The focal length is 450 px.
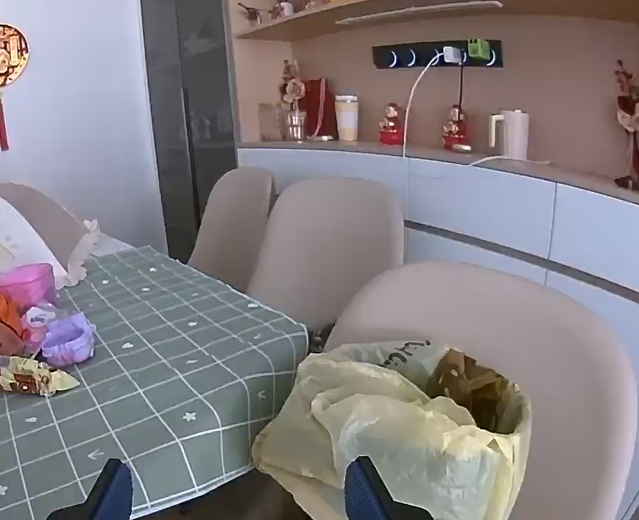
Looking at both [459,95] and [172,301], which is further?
[459,95]

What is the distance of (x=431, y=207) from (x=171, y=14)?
1.646m

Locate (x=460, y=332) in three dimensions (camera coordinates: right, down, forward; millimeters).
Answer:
(155, 72, 468)

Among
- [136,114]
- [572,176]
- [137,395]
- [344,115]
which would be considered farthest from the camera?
[136,114]

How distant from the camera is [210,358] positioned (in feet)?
1.666

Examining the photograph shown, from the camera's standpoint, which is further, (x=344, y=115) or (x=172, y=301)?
(x=344, y=115)

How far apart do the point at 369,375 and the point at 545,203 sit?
0.743 metres

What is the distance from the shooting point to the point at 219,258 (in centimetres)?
151.5

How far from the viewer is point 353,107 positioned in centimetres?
160.8

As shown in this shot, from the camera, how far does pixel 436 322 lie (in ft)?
1.582

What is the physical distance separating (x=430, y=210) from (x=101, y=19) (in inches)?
81.44

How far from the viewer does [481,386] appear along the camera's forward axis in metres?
0.411

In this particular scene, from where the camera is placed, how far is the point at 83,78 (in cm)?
205.3

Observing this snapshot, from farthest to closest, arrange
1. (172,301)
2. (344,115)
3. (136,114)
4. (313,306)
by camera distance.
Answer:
(136,114)
(344,115)
(313,306)
(172,301)

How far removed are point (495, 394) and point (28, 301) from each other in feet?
2.008

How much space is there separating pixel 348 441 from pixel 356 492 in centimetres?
21.0

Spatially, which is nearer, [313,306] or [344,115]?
[313,306]

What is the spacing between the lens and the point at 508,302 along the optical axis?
0.452 meters

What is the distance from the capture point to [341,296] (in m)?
1.171

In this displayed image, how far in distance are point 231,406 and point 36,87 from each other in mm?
2263

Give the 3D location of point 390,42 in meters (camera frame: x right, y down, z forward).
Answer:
(0.274, -0.773, 1.449)

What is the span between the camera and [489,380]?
1.349 feet

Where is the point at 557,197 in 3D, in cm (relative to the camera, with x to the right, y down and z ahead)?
(52.7, -16.1, 89.2)
